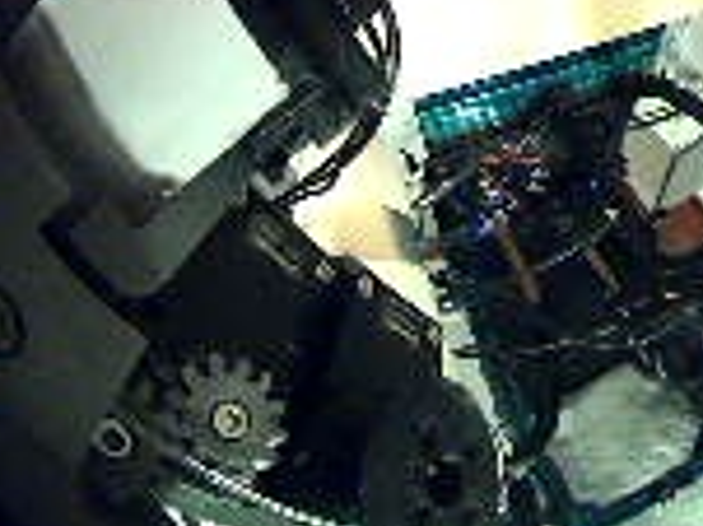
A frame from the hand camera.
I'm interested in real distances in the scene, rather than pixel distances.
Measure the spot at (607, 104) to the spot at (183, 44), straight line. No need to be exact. 462 mm
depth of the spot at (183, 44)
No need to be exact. 206 mm
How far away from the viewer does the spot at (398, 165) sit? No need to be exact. 303 mm
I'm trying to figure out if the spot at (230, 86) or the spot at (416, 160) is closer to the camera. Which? the spot at (230, 86)
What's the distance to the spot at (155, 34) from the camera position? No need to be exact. 199 mm
